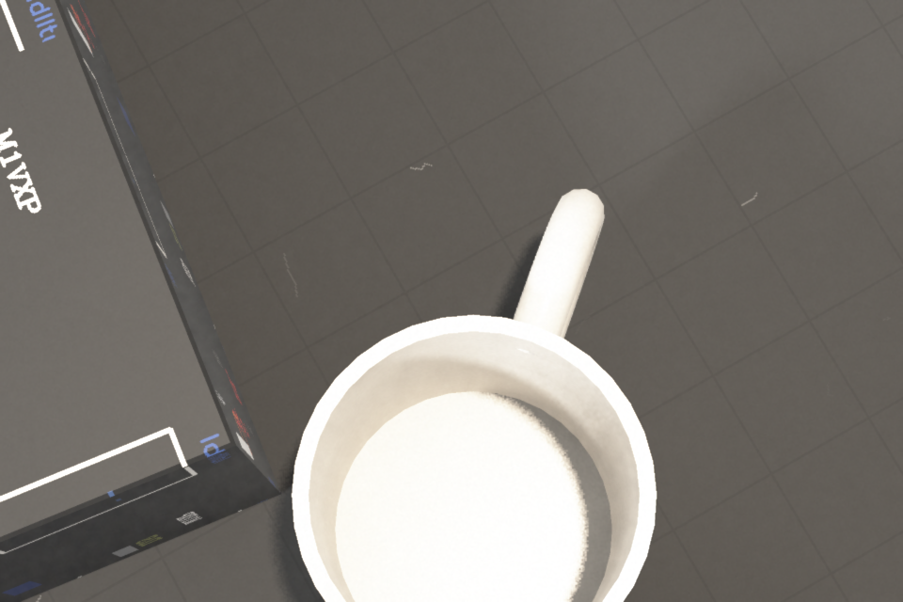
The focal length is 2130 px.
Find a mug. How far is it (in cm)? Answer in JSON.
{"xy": [481, 455], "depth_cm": 47.9}
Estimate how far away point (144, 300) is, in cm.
39.4
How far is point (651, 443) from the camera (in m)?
0.484
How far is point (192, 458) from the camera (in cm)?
38.8
